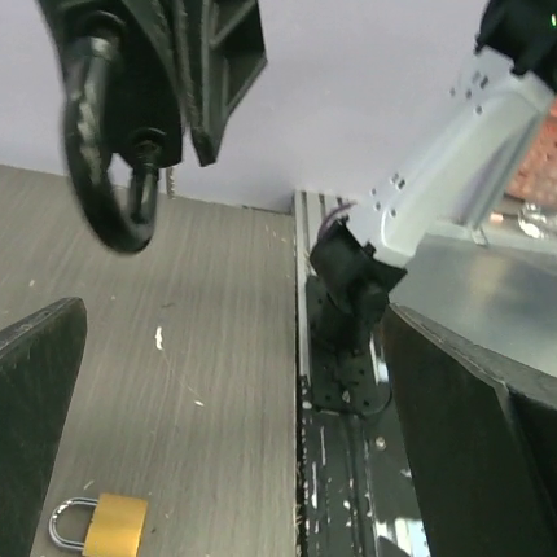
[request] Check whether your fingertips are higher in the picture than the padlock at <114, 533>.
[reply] yes
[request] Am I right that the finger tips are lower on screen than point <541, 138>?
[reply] yes
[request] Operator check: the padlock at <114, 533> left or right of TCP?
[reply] left
